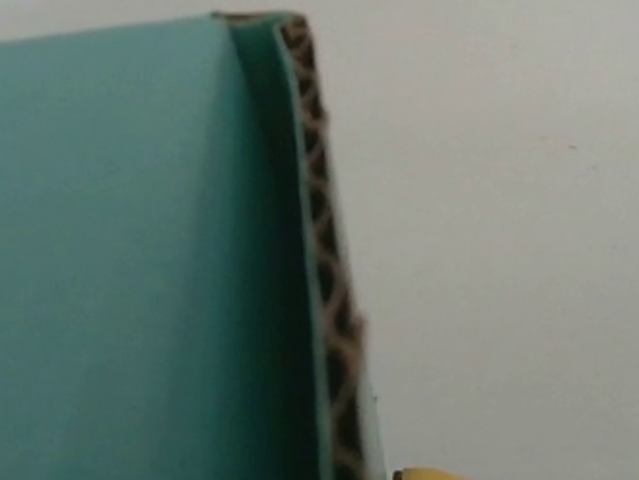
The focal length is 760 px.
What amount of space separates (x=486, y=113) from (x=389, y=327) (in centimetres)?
7.1

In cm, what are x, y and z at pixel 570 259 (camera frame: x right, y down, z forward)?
(6.8, 0.5, 20.2)

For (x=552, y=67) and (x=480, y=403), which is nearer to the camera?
(x=480, y=403)

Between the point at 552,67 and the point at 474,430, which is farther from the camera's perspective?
the point at 552,67

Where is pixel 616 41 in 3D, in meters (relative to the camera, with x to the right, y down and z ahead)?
(0.091, -0.061, 0.225)

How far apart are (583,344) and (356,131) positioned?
8.8 centimetres

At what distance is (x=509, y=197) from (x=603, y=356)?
5.0cm

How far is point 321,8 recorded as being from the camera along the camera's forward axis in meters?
0.241

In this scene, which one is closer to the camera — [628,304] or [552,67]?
[628,304]

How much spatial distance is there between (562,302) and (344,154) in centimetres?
7.4

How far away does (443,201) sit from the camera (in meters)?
0.213

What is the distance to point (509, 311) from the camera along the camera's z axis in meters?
0.199

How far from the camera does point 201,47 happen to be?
240 millimetres

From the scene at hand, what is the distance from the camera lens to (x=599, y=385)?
18.9cm

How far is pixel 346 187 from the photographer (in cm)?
21.7

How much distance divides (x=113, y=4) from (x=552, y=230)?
0.516 feet

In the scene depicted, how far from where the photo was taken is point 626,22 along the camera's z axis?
227mm

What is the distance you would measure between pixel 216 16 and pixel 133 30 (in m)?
0.027

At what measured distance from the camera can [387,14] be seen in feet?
0.778

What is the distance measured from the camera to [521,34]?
23.0 centimetres

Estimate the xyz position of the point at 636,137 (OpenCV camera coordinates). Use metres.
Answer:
(0.092, -0.030, 0.214)
